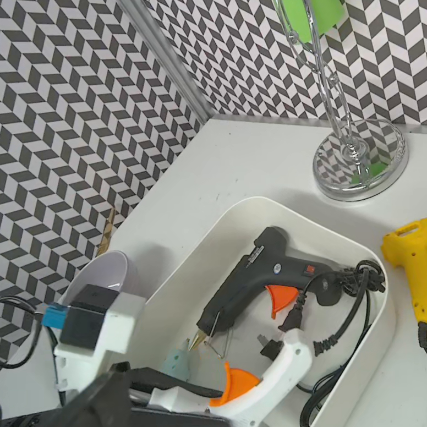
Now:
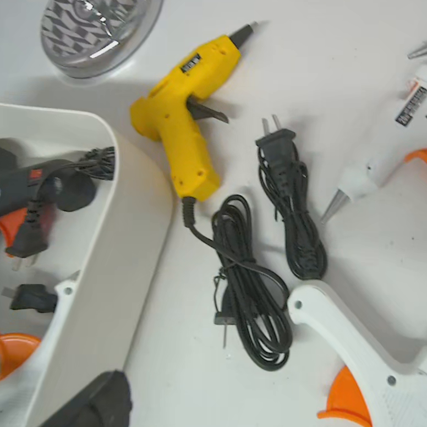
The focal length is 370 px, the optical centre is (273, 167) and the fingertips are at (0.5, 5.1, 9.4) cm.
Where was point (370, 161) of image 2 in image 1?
out of view
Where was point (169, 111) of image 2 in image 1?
[416, 252]
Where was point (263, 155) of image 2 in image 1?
out of view
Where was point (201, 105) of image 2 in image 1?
out of view
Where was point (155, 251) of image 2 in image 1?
[379, 353]
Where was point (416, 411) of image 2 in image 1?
out of view
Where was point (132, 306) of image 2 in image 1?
[353, 392]
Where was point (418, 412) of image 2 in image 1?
out of view
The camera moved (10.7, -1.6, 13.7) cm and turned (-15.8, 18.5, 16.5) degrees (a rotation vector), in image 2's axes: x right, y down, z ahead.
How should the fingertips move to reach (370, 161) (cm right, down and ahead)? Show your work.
Same point in image 1: out of view, so can't triangulate
Depth by eye ≈ 24.8 cm
Right of the camera = (x - centre x) * depth / focal length = (370 - 273) * 24.8 / 370 = 6.5 cm
Down from the camera = (y - centre y) * depth / focal length = (161 - 167) * 24.8 / 370 = -0.4 cm
From the fingertips = (right, down, depth) - fingertips = (6.5, -0.4, 24.8) - (0.5, 5.1, 9.4) = (6.0, -5.5, 15.4) cm
Between the fingers? no
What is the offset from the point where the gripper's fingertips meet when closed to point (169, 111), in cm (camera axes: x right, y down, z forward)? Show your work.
Same point in image 1: (416, 252)
Lens distortion: small
With the camera's turn undone = (416, 252) rotated by (15.8, -18.5, -16.5) degrees = (292, 123)
Parallax in x = 292 - 169 = 123 px
Pixels from centre = 292 - 273 = 19 px
Depth = (focal length * move right - pixels from centre * move ahead) / parallax = (370 * 10.7 - 19 * 13.7) / 123 = (3959 - 260.3) / 123 = 3698.7 / 123 = 30.1 cm
Right of the camera ≈ -8.5 cm
Down from the camera ≈ -4.3 cm
From the fingertips = (right, down, depth) - fingertips = (-8.5, -4.3, 30.1) - (0.5, 5.1, 9.4) = (-9.0, -9.4, 20.7) cm
Between the fingers? no
